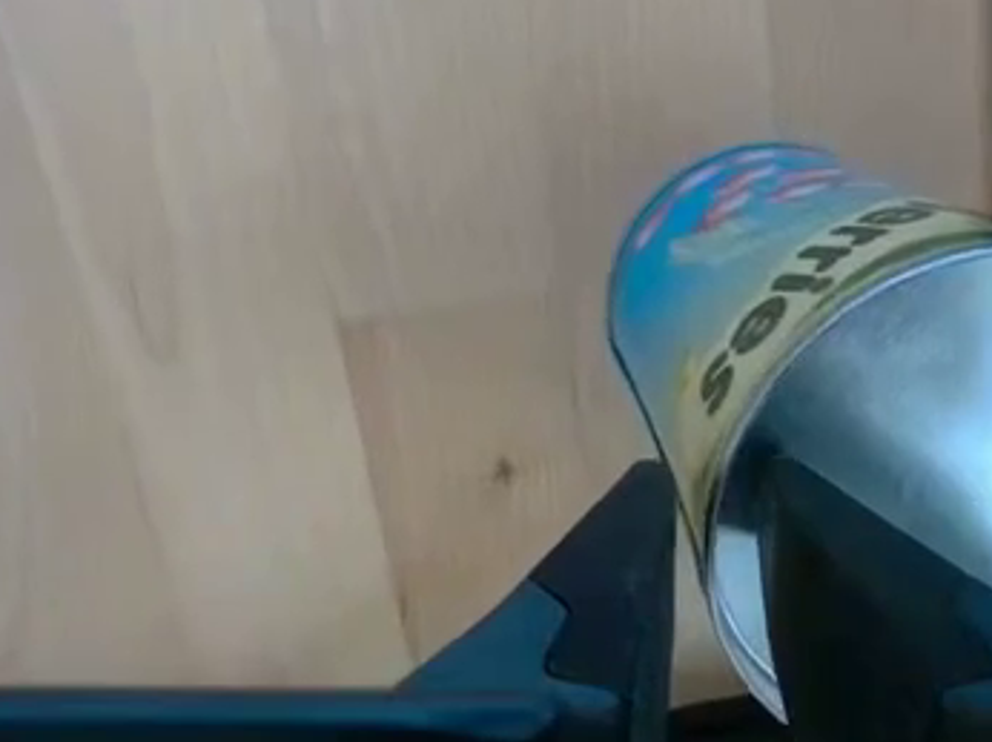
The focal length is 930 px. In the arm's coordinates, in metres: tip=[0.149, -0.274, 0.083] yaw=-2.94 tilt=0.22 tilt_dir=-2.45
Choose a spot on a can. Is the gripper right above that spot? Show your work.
Can: pixel (927, 434)
Where the gripper would land: (704, 501)
Gap right in the picture ~ 0.028 m
Gap up in the picture ~ 0.007 m
Picture right, in the arm's axes = (cos(yaw), sin(yaw)) = (cos(-2.94), sin(-2.94)) = (-0.980, -0.200)
Picture up, in the arm's axes = (-sin(yaw), cos(yaw)) = (0.200, -0.980)
Move = gap right * picture right + gap up * picture up = 0.028 * (-0.980, -0.200) + 0.007 * (0.200, -0.980) = (-0.026, -0.012) m
Target = tip + move = (0.149, -0.274) + (-0.026, -0.012) = (0.123, -0.286) m
Length of the move = sqrt((-0.026)**2 + (-0.012)**2) = 0.029 m
Lined up (within 0.02 m)? 0.029 >= 0.02, so no
